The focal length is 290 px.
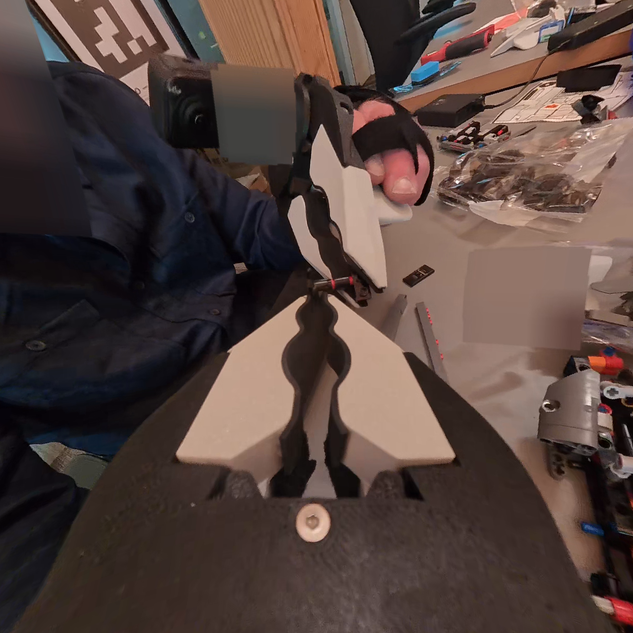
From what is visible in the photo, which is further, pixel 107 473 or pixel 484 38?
pixel 484 38

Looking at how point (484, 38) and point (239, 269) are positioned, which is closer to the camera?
point (239, 269)

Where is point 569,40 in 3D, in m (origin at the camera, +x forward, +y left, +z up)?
(0.487, -0.416, 0.454)

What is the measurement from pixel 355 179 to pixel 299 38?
62.3 cm

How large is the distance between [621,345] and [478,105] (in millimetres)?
548

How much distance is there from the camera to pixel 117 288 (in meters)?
0.323

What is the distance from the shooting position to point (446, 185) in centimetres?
37.3

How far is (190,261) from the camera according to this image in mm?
387

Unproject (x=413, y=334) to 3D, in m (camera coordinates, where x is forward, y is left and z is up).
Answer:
(0.282, -0.095, -0.018)

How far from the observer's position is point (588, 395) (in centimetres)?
15.7

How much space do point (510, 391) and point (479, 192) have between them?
23.6 centimetres

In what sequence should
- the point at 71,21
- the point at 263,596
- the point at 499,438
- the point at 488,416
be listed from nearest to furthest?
1. the point at 263,596
2. the point at 499,438
3. the point at 488,416
4. the point at 71,21

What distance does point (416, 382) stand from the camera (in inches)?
3.26

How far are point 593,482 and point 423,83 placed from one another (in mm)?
817

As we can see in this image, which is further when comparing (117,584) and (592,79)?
(592,79)

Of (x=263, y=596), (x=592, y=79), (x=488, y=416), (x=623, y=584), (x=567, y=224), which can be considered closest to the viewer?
(x=263, y=596)

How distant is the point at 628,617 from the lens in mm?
117

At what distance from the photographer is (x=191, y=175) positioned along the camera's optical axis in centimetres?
39.4

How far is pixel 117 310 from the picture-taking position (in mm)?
309

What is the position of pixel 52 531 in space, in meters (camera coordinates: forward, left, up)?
(0.215, 0.203, -0.165)

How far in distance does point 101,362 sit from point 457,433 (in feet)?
1.075

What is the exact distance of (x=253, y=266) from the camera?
477mm

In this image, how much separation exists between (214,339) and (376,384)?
32.6 cm
